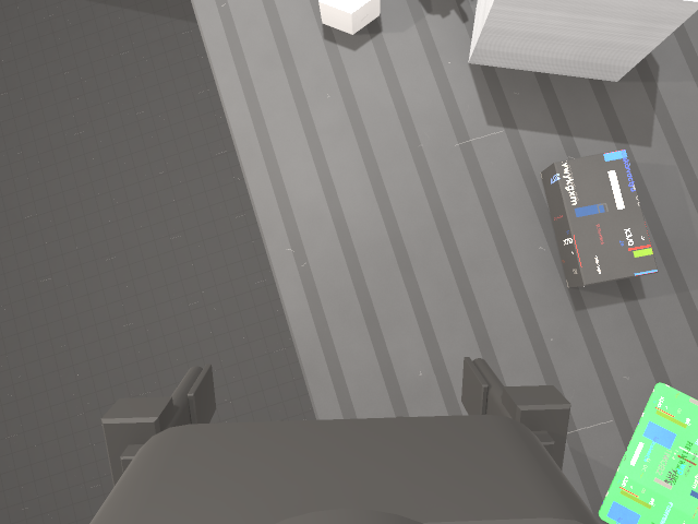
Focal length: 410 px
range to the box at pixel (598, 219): 23.4 cm
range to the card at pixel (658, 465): 23.8 cm
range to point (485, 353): 25.0 cm
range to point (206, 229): 115.5 cm
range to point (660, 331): 24.6 cm
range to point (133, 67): 121.4 cm
